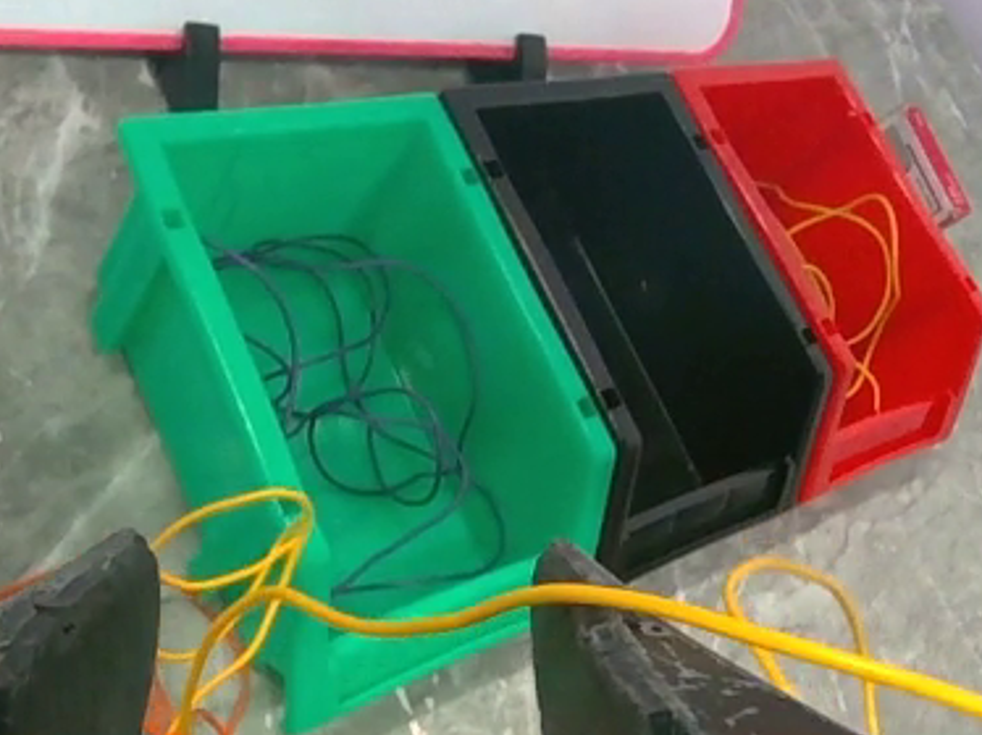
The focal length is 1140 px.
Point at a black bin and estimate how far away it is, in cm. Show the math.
Location: (665, 287)
Edges: (585, 83), (736, 528)
Span in pixels = sqrt((736 - 585)^2 + (528 - 83)^2) = 470 px
Actual span: about 18.0 cm
Distance from the camera = focal length * actual span / span in pixels = 1140 * 18.0 / 470 = 43.7 cm
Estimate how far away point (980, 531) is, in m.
0.56
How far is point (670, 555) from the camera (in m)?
0.42
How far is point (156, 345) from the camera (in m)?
0.36
